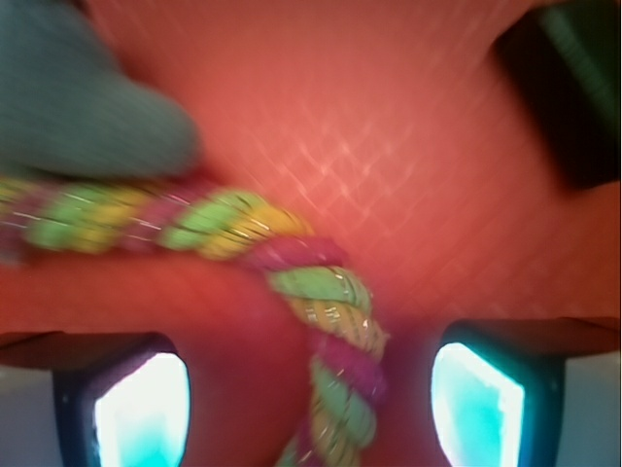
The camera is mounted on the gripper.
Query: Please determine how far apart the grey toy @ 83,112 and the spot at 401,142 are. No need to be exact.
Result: approx. 7 centimetres
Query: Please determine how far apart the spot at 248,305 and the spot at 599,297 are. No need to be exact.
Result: approx. 10 centimetres
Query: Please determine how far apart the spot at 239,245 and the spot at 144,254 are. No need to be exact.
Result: approx. 3 centimetres
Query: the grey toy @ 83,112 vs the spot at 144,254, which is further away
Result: the spot at 144,254
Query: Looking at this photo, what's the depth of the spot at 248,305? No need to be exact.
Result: approx. 9 centimetres
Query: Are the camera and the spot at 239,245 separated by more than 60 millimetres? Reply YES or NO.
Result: YES
